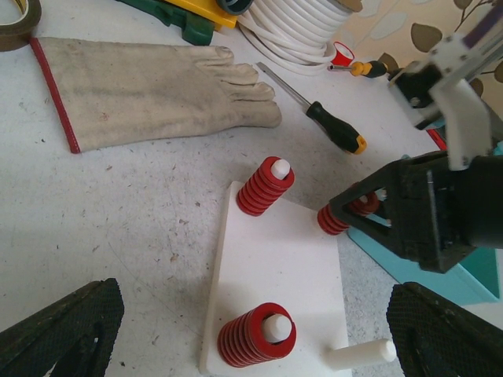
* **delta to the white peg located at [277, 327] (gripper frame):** right by 0.4 inches, then down by 2.6 inches, then forward by 1.8 inches
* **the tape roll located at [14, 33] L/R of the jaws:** left
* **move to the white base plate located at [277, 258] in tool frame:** right by 0.6 inches, then down by 3.7 inches, then forward by 5.7 inches
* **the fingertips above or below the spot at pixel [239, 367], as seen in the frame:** above
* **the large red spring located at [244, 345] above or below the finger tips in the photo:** below
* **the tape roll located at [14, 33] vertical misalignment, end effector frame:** up by 3.2 inches
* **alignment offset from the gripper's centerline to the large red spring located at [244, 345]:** left by 0.3 inches, then down by 3.2 inches
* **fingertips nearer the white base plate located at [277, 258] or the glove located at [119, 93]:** the white base plate
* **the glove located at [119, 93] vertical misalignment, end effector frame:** up by 1.3 inches
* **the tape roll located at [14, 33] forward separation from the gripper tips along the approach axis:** 8.4 inches
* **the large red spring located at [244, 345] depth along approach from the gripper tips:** 1.9 inches
